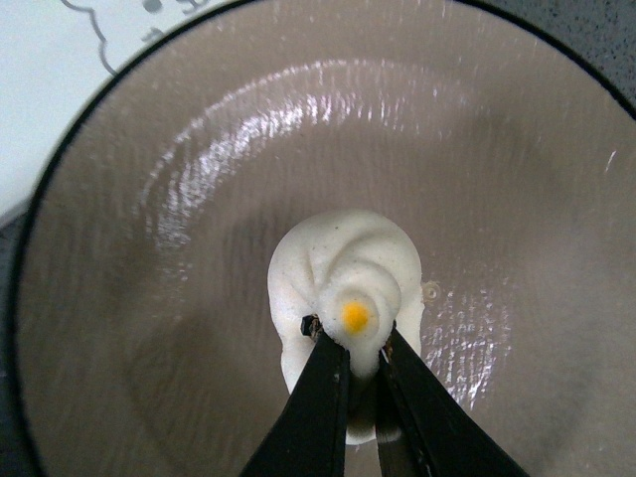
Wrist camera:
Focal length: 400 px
<question>So how much further back is the point at (97, 128) than the cream-white bun at (343, 269), then in millimeters?</question>
<answer>Measured from the camera, the point at (97, 128) sits behind the cream-white bun at (343, 269) by 36 mm.</answer>
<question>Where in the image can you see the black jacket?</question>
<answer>I can't answer that: there isn't a black jacket in the photo.</answer>
